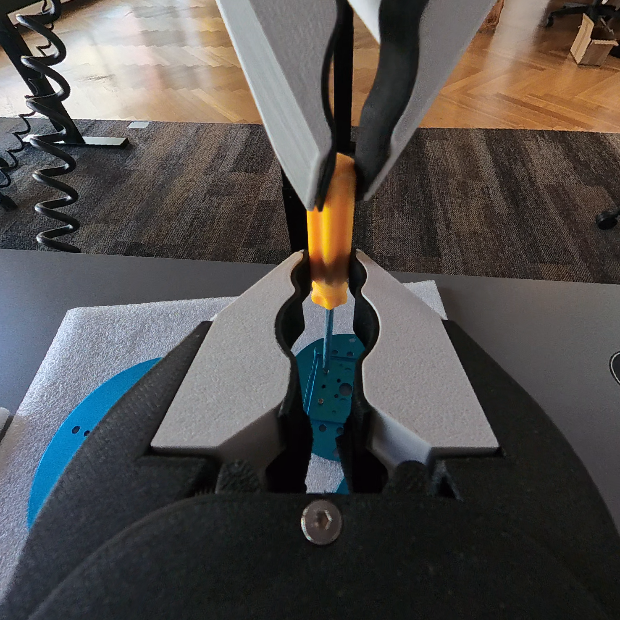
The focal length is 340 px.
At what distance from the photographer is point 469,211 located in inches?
52.65

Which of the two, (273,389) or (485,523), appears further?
(273,389)

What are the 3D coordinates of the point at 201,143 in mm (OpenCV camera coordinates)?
(-573, -893, 1780)

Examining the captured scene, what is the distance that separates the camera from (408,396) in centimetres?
7.4

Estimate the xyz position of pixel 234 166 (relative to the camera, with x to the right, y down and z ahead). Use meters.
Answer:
(-0.366, -0.714, 1.640)

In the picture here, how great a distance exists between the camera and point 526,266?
3.783 feet

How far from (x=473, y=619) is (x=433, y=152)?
6.138ft

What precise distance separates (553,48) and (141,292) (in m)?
3.48

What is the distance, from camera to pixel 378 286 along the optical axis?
4.24 inches

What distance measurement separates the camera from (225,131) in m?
1.85

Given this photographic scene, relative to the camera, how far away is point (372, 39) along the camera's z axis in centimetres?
264.0

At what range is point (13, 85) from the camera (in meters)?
2.38

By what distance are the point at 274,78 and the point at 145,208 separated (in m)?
1.63

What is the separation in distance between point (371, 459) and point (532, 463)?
0.445 feet

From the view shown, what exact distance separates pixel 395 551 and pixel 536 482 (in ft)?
0.10

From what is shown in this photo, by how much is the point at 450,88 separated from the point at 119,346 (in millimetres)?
2521

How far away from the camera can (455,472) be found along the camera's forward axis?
6.0 cm

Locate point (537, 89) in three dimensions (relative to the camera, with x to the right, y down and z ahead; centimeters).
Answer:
(143.6, -140.0, 194.5)

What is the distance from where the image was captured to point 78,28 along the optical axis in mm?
3123
